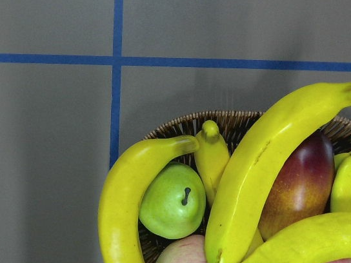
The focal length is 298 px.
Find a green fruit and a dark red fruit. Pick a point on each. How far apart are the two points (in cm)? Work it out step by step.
Green fruit: at (171, 199), depth: about 27.0 cm
Dark red fruit: at (299, 183), depth: about 27.6 cm
Offset across the image: about 12.0 cm
Depth offset = 27.6 - 27.0 = 0.6 cm
Distance = sqrt(offset across the image^2 + depth offset^2) = sqrt(12.0^2 + 0.6^2) = 12.0 cm
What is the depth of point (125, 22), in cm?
33.8
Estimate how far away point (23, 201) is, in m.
0.35
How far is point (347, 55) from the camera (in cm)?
33.3
